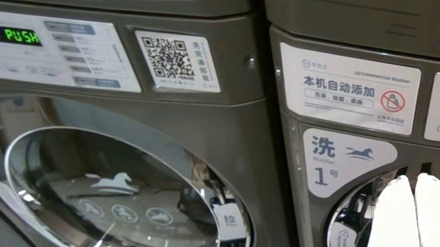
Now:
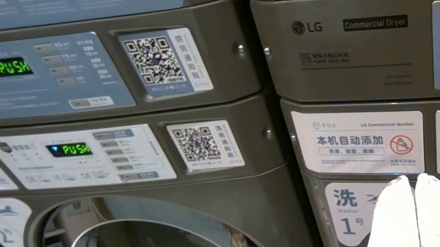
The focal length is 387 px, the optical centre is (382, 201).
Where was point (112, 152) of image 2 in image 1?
[66, 48]
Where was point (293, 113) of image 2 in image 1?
[282, 45]
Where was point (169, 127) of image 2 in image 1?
[138, 33]
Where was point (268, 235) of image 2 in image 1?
[234, 170]
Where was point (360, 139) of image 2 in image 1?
[350, 87]
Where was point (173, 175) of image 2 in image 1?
[137, 88]
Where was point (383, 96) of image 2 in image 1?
[383, 45]
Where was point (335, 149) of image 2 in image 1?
[322, 93]
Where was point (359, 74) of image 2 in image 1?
[362, 15]
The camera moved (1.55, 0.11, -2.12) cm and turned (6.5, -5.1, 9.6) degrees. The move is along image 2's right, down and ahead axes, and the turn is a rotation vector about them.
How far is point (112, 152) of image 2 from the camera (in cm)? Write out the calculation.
Same point in image 1: (66, 48)
Lens distortion: small
Without the rotation = (66, 48) rotated by (-6.5, 5.1, -9.6) degrees = (112, 151)
Parallax in y = 151 - 152 = -1 px, too small to triangulate
Estimated depth ≈ 60.5 cm
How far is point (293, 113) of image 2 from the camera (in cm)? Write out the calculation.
Same point in image 1: (282, 45)
Lens distortion: small
Without the rotation = (282, 45) rotated by (-6.5, 5.1, -9.6) degrees = (301, 111)
Parallax in x = 301 - 293 = 8 px, too small to triangulate
Estimated depth ≈ 55.0 cm
